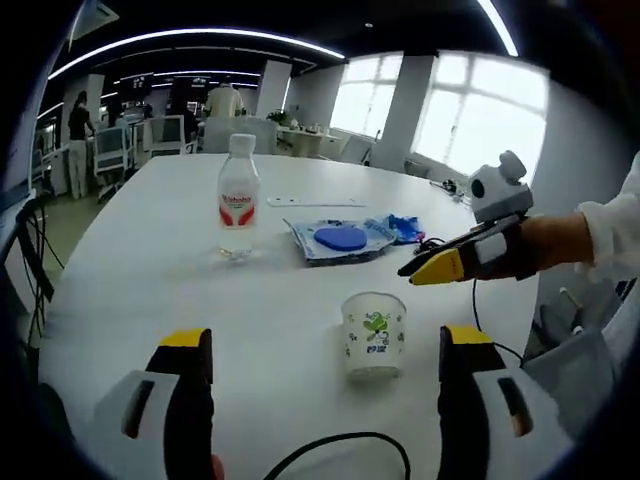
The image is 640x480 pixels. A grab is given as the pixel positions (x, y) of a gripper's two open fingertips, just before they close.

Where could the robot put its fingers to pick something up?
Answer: [[332, 331], [408, 340]]

